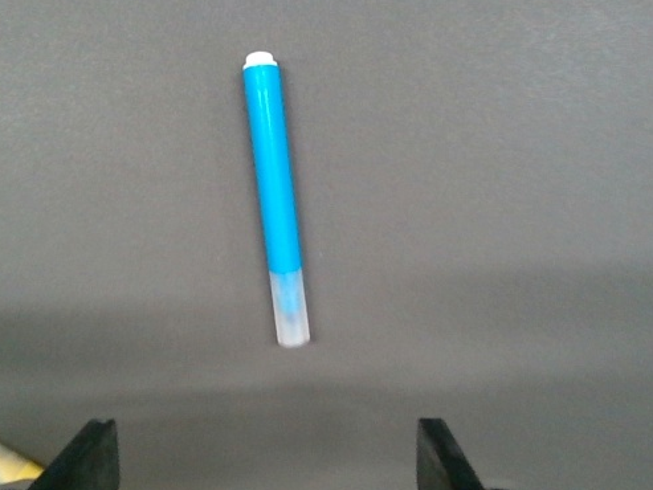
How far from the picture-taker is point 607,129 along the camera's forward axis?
0.799 feet

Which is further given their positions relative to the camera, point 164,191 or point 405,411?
point 405,411

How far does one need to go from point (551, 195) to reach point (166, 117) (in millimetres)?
182

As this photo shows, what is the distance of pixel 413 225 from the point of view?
0.24 meters

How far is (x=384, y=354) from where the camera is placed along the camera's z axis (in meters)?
0.25

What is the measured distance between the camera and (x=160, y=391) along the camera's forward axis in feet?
0.81

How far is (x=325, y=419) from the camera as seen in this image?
0.25 m

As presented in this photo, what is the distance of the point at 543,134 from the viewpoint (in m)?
0.24

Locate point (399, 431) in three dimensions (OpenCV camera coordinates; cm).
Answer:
(3.6, 9.3, 25.7)

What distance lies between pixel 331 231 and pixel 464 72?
9.3 centimetres

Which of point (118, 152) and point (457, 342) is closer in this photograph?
point (118, 152)

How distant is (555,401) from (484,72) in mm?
163

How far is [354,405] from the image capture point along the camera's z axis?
0.832 feet

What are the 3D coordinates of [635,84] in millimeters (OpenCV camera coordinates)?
(139, -73, 241)

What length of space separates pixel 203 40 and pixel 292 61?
0.04m

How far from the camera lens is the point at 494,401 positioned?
0.26 meters

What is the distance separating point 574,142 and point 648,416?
0.14 meters

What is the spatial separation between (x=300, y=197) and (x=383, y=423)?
0.12 m

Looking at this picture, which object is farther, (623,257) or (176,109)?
(623,257)

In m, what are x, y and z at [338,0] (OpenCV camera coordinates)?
(0.005, -0.108, 0.229)

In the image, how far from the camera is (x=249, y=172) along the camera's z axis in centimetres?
23.6
